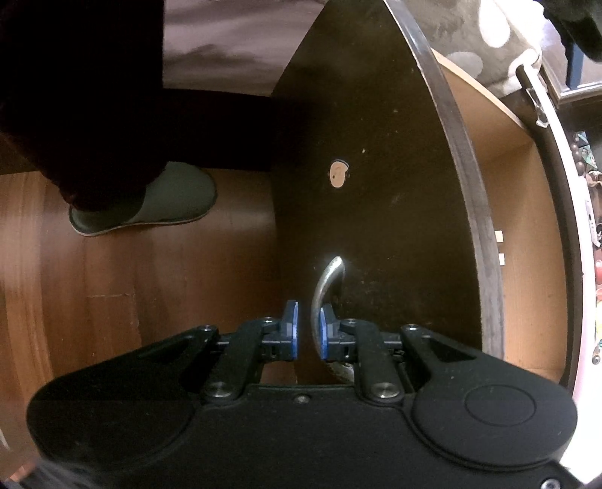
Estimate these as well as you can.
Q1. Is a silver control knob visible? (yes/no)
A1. no

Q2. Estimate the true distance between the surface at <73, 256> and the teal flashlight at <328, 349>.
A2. not visible

